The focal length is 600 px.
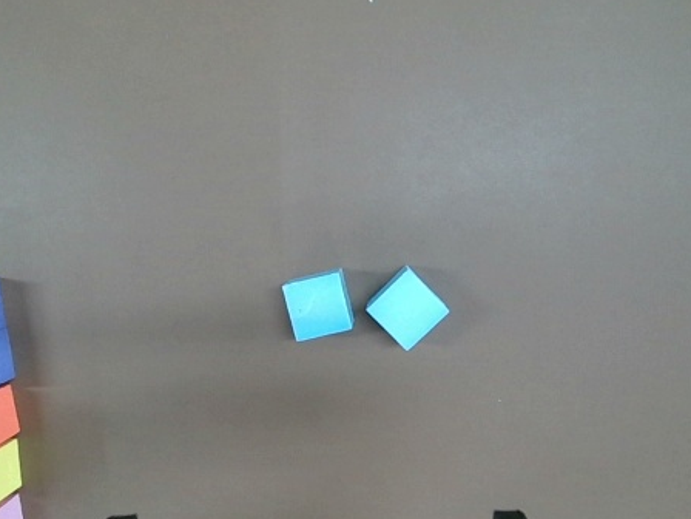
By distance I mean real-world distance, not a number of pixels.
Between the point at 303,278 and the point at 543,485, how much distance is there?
0.362 m

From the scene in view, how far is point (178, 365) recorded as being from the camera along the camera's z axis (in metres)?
0.683

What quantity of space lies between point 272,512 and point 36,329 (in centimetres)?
34.9

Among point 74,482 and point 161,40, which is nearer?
point 161,40

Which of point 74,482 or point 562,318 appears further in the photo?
point 74,482

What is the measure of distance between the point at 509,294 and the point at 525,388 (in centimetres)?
10.8

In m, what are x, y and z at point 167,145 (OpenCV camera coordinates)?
(-0.194, -0.123, 0.664)

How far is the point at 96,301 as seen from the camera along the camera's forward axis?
2.248 feet

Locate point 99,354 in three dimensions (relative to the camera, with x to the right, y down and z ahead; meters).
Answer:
(-0.285, 0.111, 0.690)

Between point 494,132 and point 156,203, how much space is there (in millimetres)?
374

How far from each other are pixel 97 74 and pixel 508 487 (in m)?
0.647

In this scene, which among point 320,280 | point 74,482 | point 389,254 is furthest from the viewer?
point 74,482

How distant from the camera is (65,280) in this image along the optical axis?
0.686 m

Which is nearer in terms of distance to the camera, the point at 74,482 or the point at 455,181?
the point at 455,181

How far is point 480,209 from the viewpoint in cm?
64.3

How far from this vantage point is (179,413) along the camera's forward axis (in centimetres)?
68.8

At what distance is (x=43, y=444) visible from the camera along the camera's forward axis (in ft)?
2.313

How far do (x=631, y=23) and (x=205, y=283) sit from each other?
1.719ft

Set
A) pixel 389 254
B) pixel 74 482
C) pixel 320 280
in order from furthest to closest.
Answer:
pixel 74 482
pixel 389 254
pixel 320 280

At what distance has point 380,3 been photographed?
0.634 meters

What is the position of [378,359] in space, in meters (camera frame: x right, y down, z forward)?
(0.037, 0.112, 0.665)

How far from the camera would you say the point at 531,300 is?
646 millimetres

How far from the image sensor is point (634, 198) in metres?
0.629
